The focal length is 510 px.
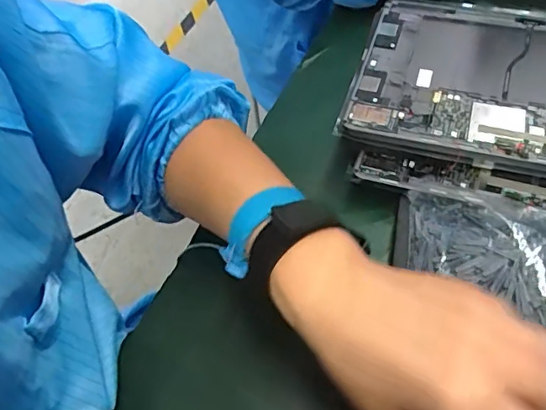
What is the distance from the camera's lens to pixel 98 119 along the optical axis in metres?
0.287

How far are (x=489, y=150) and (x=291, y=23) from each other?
1.263 ft

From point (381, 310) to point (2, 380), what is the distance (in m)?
0.169

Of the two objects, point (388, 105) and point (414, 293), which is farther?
point (388, 105)

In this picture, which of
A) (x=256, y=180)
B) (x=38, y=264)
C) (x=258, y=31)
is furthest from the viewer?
(x=258, y=31)

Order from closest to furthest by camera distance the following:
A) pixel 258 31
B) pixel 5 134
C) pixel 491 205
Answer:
pixel 5 134 < pixel 491 205 < pixel 258 31

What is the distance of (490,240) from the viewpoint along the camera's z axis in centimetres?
33.0

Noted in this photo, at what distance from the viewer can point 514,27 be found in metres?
0.414

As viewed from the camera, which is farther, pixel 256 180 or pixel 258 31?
pixel 258 31

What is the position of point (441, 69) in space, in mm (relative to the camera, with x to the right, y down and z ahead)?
(137, -110, 400)

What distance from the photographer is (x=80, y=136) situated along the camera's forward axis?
281 millimetres

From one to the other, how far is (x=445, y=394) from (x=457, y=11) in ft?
1.108

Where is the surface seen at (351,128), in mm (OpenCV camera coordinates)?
(57, -55, 364)

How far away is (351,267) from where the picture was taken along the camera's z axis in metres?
0.259

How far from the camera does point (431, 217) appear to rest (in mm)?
346

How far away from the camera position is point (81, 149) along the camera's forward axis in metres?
0.283

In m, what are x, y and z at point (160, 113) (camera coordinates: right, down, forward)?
(-0.070, -0.058, 0.331)

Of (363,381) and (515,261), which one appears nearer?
(363,381)

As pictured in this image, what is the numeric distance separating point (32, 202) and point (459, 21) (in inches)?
14.32

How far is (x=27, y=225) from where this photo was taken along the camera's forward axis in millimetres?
247

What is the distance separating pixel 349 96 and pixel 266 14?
0.341 meters

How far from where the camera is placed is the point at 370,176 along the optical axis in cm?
37.4

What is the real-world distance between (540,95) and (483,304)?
0.667ft
